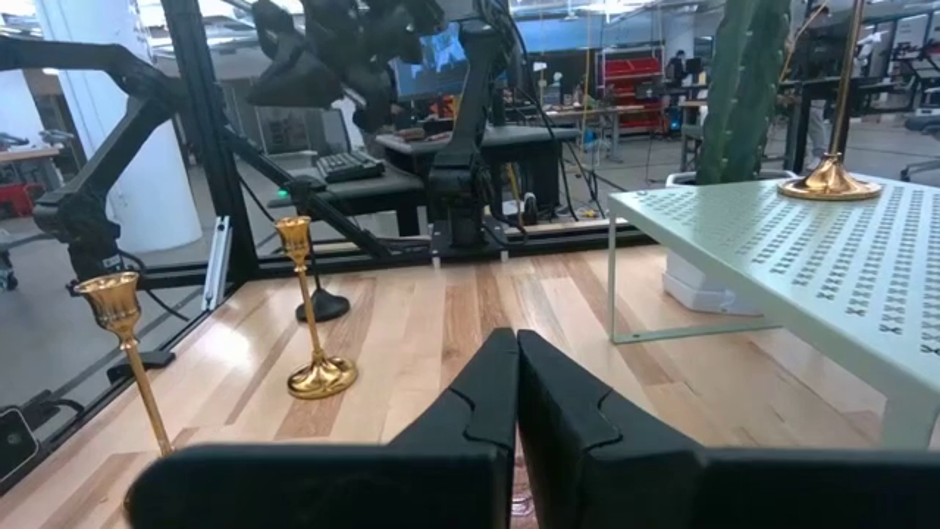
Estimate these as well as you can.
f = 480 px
the gold holder located at (325, 376) side relative to gripper (left/right)	Left.
axial distance tip to the gold holder located at (325, 376)	11.4 inches.
wrist-cam vertical offset from the gripper axis to the gold holder located at (325, 376)	7.8 inches down.
